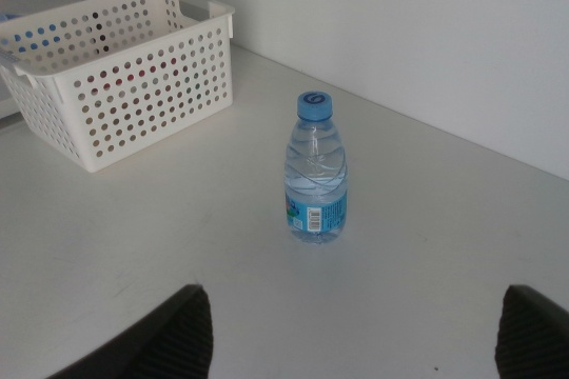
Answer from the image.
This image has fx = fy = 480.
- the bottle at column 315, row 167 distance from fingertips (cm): 33.7
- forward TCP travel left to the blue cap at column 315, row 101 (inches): 13.1
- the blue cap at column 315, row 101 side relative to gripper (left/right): left
